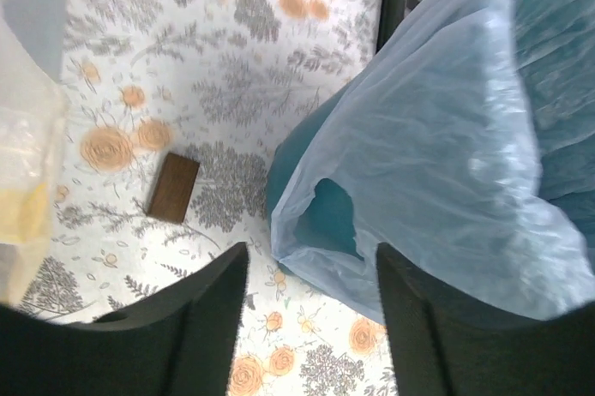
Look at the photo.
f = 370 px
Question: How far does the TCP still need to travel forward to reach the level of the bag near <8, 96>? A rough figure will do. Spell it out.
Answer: Five centimetres

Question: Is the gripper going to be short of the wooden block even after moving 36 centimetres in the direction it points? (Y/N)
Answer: N

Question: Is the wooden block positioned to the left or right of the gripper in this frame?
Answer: Left

